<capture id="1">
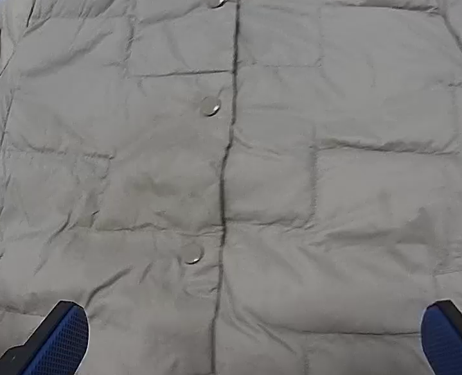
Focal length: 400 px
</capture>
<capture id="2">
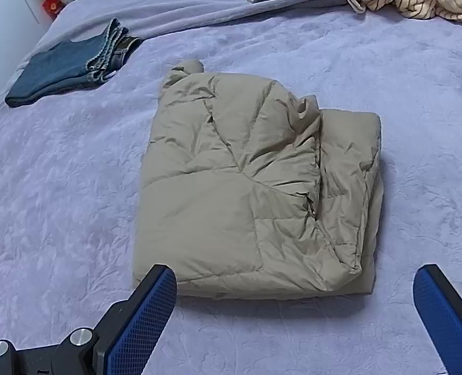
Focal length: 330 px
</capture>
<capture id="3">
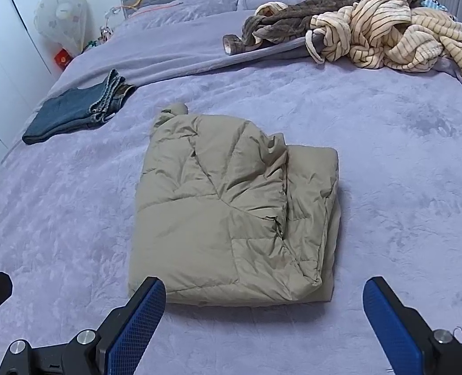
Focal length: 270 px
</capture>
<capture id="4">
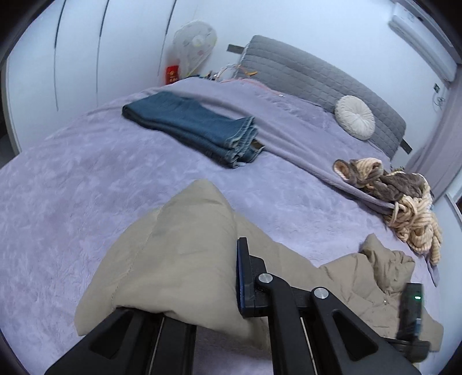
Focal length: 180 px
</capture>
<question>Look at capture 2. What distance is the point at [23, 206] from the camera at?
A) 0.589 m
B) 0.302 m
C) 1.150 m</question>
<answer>A)</answer>
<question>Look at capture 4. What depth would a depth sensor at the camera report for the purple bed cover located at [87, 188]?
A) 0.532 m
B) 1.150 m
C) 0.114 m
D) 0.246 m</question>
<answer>D)</answer>
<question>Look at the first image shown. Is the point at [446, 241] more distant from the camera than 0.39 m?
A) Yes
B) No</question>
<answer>B)</answer>
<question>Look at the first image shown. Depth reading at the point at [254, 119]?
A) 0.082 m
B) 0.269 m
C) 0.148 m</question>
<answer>B)</answer>
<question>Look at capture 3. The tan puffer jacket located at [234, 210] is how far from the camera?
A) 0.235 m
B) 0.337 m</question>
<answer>B)</answer>
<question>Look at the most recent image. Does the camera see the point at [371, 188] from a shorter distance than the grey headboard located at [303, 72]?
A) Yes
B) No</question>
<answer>A)</answer>
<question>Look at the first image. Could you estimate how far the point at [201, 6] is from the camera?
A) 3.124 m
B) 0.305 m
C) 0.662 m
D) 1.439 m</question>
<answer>B)</answer>
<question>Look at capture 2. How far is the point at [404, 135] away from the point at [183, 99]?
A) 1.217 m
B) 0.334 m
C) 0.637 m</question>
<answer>B)</answer>
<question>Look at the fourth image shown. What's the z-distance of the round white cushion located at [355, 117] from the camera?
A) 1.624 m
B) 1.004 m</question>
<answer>B)</answer>
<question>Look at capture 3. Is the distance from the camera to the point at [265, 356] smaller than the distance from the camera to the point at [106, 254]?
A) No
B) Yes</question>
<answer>B)</answer>
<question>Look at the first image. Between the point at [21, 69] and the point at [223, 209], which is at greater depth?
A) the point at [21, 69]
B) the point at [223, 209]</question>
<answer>A)</answer>
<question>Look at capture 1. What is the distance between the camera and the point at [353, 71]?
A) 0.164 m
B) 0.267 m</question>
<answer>B)</answer>
